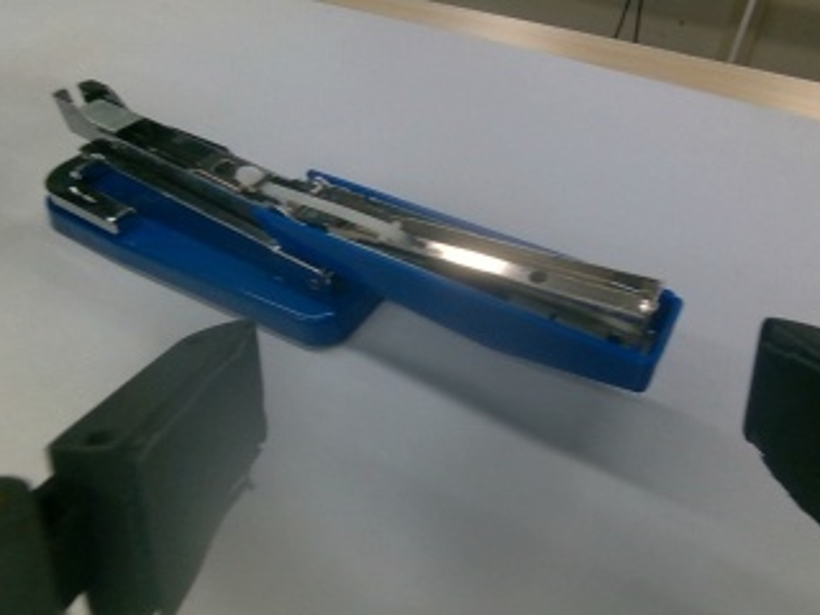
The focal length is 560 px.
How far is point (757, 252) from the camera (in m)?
0.19
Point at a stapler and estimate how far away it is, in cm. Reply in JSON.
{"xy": [295, 249], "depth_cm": 15.8}
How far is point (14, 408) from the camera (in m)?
0.15
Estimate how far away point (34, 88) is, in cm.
27.8
